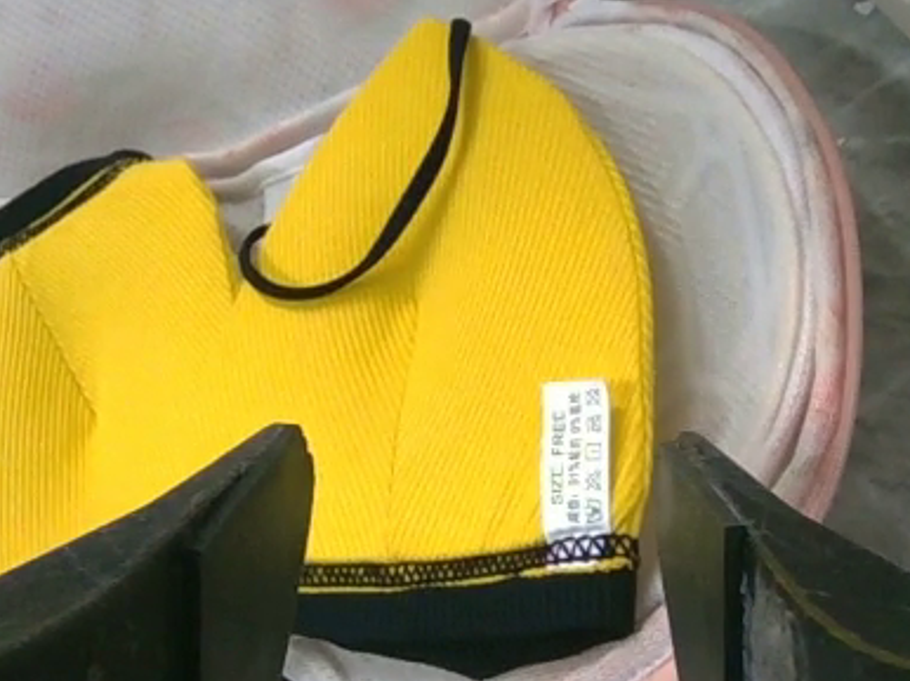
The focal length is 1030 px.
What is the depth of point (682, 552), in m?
0.125
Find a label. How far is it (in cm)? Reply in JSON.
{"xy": [576, 448], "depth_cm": 19.8}
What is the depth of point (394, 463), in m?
0.228
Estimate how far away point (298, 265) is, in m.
0.256
